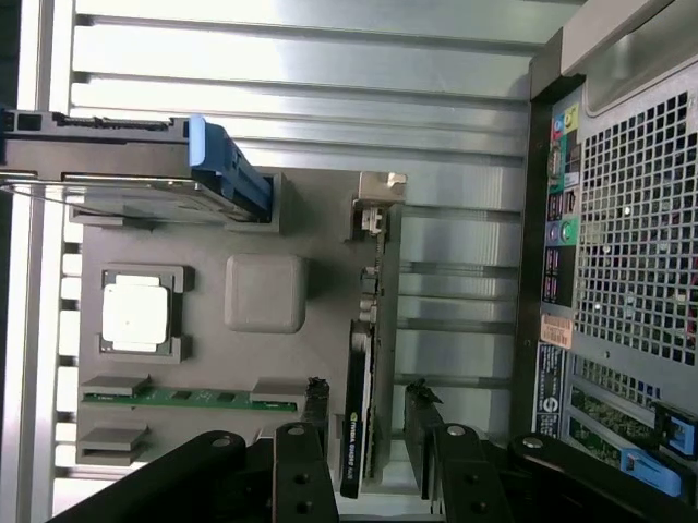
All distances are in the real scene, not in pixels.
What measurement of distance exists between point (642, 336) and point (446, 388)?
0.14 m

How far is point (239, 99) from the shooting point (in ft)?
0.98

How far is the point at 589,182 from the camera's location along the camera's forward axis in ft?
0.78

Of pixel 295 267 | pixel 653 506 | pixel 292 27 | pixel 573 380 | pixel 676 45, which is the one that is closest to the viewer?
pixel 653 506

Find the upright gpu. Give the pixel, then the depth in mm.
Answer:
(356,420), 222 mm

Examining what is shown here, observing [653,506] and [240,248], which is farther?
[240,248]

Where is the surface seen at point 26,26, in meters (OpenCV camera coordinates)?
(-0.224, -0.168, 0.297)

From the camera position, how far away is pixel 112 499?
0.251 ft

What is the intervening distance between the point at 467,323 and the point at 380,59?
196 millimetres

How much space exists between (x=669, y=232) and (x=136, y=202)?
0.23 m

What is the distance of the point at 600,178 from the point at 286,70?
0.21m

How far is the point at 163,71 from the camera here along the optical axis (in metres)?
0.30

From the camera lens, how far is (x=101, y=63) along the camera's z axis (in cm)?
29.8

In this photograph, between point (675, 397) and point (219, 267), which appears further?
point (219, 267)

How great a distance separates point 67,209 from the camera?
0.977 feet

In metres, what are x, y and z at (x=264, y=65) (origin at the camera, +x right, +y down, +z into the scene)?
(-0.059, -0.141, 0.299)

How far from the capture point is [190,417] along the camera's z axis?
292mm

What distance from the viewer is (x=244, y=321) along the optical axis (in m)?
0.15
